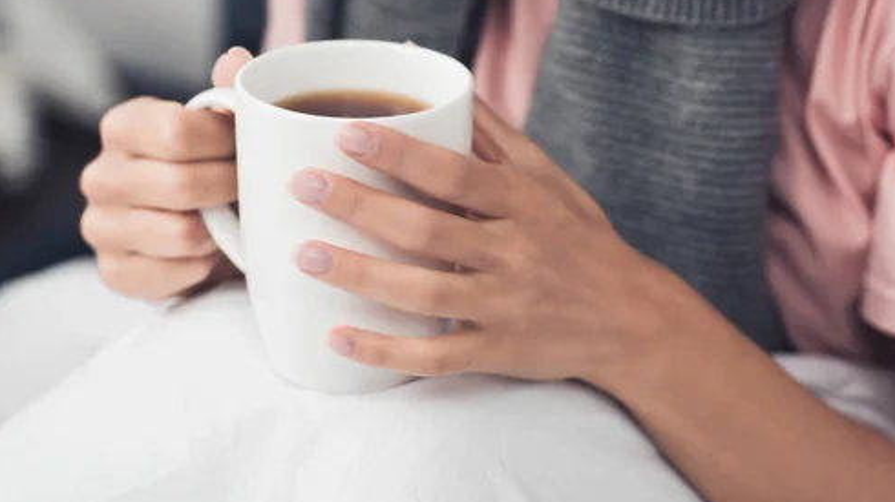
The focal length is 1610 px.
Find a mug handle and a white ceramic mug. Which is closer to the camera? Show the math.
Mug handle: pixel (221, 214), depth ≈ 60.1 cm
White ceramic mug: pixel (296, 223), depth ≈ 53.1 cm
Comparison: 53.1 < 60.1
Answer: white ceramic mug
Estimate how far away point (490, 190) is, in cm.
55.0
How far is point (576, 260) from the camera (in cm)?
58.3
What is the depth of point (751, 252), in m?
0.717
